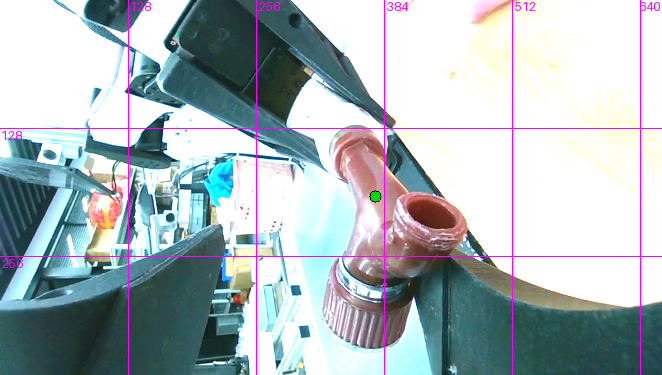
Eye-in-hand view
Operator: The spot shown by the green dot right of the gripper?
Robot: yes
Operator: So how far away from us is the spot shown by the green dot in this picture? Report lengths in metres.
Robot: 0.118 m
